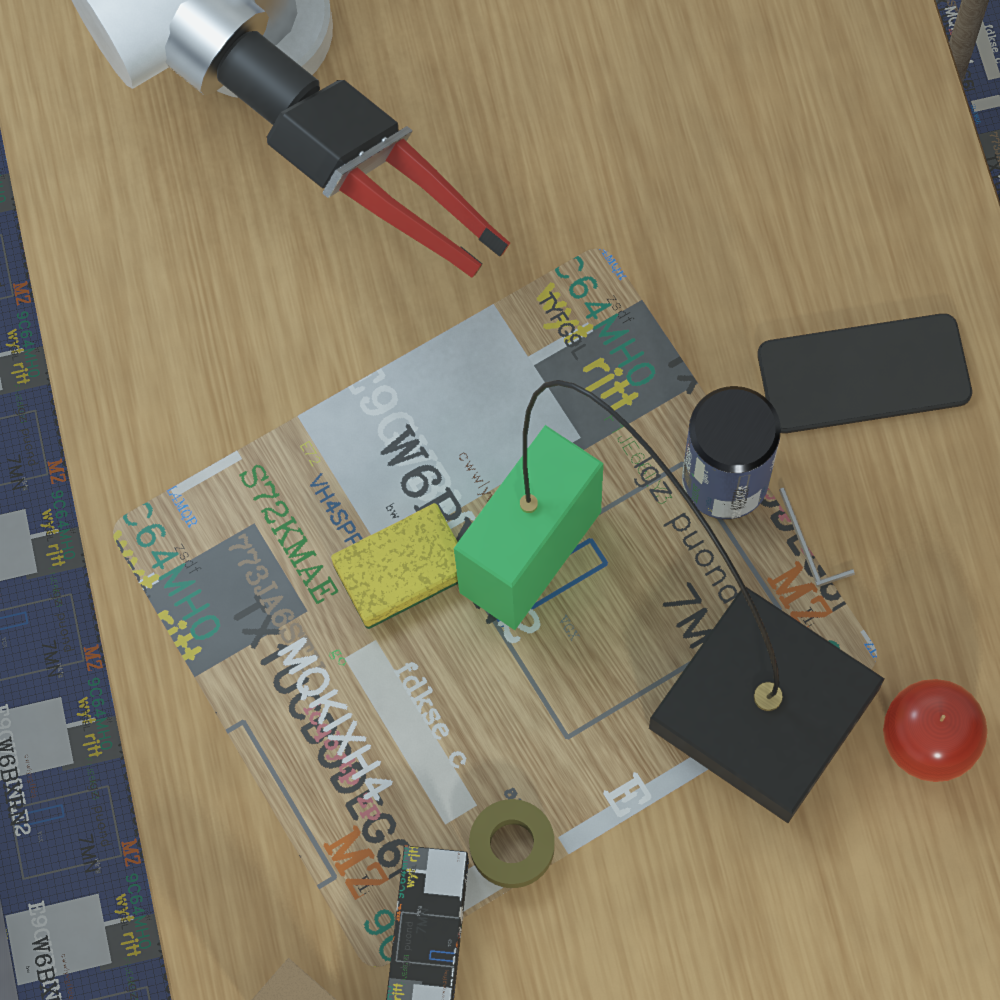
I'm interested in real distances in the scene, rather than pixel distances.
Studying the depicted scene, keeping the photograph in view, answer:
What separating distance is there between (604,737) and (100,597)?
39.5 cm

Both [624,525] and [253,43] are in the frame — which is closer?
[253,43]

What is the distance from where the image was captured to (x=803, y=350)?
2.059 metres

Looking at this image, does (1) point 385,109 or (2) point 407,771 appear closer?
(2) point 407,771

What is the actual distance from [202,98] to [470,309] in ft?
0.928

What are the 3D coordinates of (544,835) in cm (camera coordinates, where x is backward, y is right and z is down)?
(-193.9, 3.2, 24.3)

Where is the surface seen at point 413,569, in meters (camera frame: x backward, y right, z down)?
(-1.994, -0.064, 0.052)

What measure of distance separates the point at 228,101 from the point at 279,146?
0.323 metres

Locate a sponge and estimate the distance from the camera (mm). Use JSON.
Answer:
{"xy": [398, 566], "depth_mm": 1995}

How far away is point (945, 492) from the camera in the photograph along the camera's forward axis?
203.1 centimetres

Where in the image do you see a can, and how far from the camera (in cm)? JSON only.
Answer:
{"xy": [730, 452], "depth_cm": 191.6}

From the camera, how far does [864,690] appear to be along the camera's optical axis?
6.380 feet

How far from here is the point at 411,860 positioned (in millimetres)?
1916

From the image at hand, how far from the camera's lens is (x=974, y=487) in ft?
6.666

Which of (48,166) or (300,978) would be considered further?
(48,166)

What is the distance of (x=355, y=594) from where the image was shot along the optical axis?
198.9 centimetres

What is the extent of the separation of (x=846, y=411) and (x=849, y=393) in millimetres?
15

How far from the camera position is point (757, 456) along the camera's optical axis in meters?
1.914

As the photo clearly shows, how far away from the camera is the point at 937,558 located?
6.613ft
